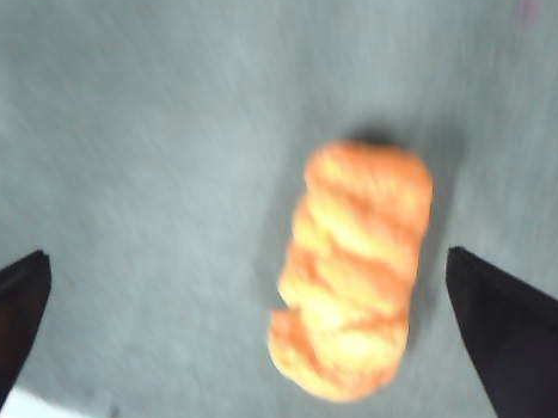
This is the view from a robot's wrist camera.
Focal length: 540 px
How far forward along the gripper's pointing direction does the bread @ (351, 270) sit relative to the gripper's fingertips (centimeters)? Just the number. 8.7
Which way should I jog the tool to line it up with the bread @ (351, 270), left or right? right
